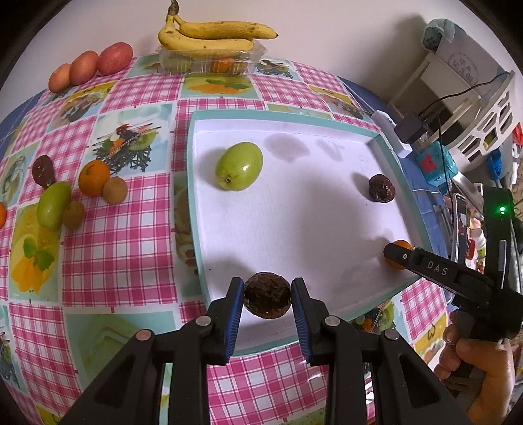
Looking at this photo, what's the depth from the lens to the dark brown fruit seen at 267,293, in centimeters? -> 11.5 centimeters
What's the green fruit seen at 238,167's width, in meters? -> 0.036 meters
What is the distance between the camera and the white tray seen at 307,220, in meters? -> 0.199 meters
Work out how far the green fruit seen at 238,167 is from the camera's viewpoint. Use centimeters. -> 15.9 centimeters
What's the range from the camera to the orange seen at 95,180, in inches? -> 5.2 inches
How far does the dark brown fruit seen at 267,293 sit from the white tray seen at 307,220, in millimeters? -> 105 millimeters
